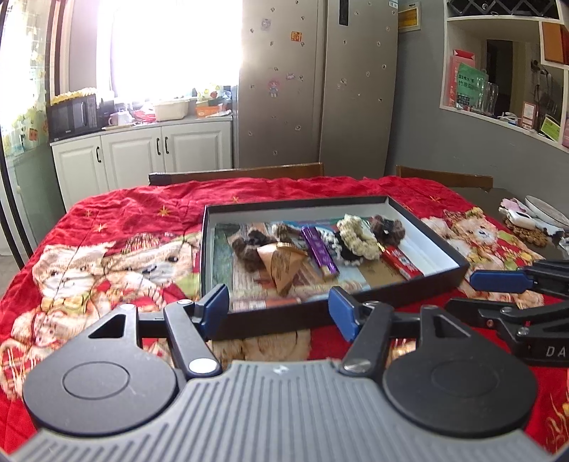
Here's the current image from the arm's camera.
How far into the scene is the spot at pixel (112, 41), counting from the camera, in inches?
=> Roughly 56 in from the viewpoint.
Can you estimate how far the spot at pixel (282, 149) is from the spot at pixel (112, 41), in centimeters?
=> Estimated: 176 cm.
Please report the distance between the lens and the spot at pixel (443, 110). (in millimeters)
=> The depth is 1099 mm.
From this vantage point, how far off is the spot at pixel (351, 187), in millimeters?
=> Around 569 mm.
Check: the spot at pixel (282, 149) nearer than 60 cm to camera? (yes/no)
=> no
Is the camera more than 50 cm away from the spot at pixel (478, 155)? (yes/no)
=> yes
